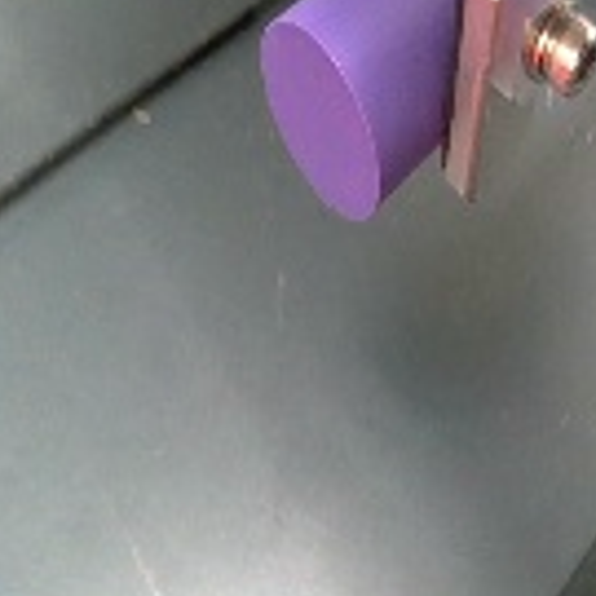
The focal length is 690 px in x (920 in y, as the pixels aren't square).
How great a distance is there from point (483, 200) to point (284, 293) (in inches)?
3.04

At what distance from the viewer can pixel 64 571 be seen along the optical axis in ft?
0.701

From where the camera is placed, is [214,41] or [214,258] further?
[214,41]

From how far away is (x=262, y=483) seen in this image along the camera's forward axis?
0.217 metres

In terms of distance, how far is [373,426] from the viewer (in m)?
0.220

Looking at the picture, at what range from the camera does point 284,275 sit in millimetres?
246

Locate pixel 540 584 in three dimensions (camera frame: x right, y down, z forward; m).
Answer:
(0.069, 0.061, 0.194)

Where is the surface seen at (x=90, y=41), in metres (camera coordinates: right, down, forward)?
(-0.080, -0.075, 0.271)

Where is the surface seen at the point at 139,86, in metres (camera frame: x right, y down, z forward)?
(-0.063, -0.064, 0.280)

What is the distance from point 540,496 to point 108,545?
5.07 inches

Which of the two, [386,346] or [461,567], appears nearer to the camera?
[461,567]

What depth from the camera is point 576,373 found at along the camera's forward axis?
0.716 feet

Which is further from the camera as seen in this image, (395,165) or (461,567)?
(461,567)

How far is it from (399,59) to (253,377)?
118 mm

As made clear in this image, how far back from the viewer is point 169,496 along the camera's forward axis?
21.9 centimetres

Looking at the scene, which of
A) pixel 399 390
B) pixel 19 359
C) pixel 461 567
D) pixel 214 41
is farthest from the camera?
pixel 214 41

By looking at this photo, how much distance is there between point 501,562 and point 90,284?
0.155 m

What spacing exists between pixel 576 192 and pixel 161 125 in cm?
16.4

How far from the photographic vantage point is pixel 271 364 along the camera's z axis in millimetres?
233

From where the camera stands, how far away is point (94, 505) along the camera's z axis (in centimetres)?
22.1

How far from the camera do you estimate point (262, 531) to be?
21.1 cm

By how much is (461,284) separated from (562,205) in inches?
1.85

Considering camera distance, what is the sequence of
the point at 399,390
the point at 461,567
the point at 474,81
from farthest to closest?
the point at 399,390
the point at 461,567
the point at 474,81
